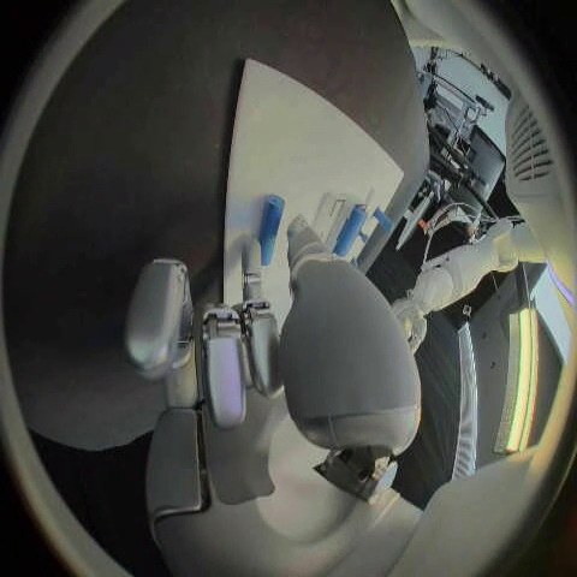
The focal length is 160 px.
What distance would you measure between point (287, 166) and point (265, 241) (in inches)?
1.98

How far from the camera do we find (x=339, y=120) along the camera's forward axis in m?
0.107

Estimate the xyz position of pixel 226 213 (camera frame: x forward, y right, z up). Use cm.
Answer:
(10.2, -4.0, 4.0)

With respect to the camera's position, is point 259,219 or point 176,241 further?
point 259,219

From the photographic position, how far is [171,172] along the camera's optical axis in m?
0.065

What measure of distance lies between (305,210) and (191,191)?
0.109m

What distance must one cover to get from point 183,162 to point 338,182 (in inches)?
5.95

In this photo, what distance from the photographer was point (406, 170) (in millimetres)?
283

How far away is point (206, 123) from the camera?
0.061m

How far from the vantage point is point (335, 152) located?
12.9 cm

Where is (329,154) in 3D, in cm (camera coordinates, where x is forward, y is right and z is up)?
(12.7, 4.1, 9.7)

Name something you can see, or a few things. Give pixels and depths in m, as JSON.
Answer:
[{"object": "bar", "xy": [272, 230], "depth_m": 0.121}]

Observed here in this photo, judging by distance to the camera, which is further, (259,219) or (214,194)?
(259,219)

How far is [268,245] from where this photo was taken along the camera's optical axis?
0.430 ft

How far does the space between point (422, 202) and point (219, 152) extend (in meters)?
1.780

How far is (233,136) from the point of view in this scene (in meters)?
0.073

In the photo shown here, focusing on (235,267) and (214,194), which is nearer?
(214,194)

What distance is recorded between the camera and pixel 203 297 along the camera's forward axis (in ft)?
0.456
